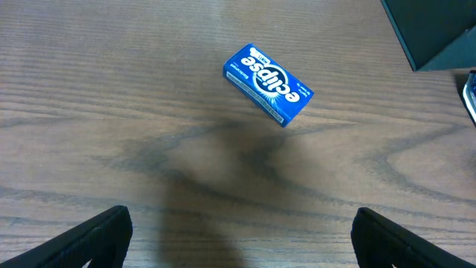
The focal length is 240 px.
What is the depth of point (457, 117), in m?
0.239
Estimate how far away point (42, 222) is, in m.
0.179
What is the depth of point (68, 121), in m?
0.208
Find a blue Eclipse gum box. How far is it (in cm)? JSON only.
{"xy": [265, 82], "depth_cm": 20.9}
